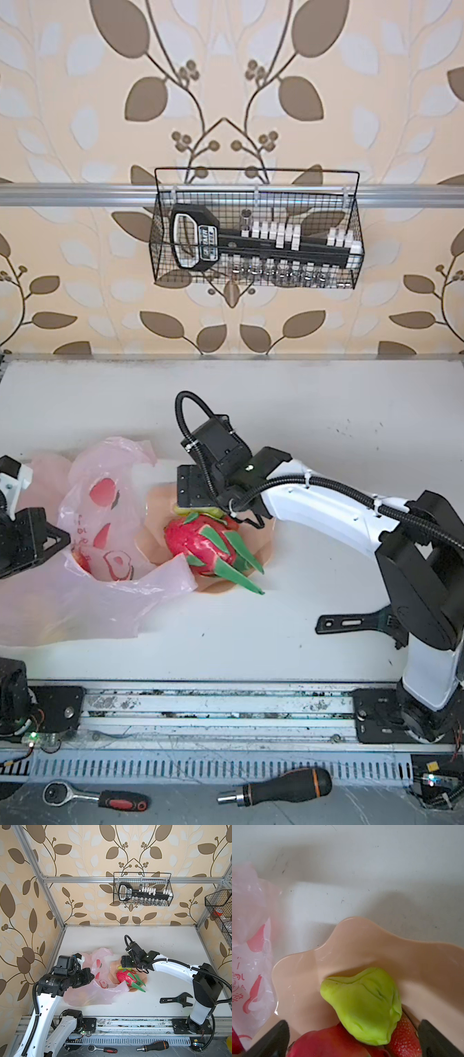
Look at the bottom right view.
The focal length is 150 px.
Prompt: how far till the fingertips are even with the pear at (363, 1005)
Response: 2.9 cm.

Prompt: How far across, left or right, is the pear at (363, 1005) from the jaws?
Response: 1.0 cm to the right.

